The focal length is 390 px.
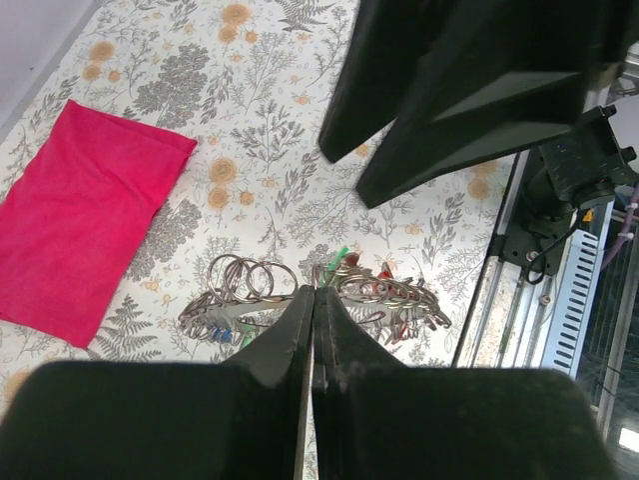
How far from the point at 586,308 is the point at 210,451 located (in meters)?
0.547

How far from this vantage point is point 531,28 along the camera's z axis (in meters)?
0.109

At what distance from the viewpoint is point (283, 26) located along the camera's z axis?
0.610 metres

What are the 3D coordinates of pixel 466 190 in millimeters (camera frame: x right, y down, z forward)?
(193, -73, 516)

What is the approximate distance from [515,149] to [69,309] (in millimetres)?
522

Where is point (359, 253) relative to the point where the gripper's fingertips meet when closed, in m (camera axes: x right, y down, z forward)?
(0.052, -0.008, 0.347)

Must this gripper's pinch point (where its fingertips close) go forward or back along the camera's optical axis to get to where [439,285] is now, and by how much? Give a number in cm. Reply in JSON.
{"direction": "forward", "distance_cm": 33.2}

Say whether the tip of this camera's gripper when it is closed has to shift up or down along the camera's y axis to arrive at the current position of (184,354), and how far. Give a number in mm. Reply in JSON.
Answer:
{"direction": "down", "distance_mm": 114}

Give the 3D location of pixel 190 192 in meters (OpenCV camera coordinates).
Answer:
(-0.181, -0.072, 0.533)

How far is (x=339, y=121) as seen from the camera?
15.7 cm

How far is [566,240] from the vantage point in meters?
0.485

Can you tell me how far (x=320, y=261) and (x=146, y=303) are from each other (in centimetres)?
22.8

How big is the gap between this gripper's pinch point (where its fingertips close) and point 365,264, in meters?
0.348

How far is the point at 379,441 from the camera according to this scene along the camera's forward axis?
30 mm

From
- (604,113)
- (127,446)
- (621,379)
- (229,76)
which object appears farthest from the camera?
(621,379)

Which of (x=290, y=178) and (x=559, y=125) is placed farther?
(x=290, y=178)

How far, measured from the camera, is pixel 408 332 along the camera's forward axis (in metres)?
0.470

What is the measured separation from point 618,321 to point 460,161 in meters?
1.037

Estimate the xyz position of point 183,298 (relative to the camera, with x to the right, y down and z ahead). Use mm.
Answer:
(-176, 67, 490)

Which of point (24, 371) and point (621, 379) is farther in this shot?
point (621, 379)

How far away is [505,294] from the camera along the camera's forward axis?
474 millimetres

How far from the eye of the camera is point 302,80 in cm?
57.8

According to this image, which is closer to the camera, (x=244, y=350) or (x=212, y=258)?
(x=244, y=350)

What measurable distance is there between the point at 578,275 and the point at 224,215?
1.505 ft

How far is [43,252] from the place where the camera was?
49.5 cm

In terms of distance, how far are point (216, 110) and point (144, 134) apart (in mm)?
108

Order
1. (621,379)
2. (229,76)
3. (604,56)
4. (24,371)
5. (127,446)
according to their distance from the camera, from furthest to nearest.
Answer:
(621,379) → (229,76) → (24,371) → (604,56) → (127,446)
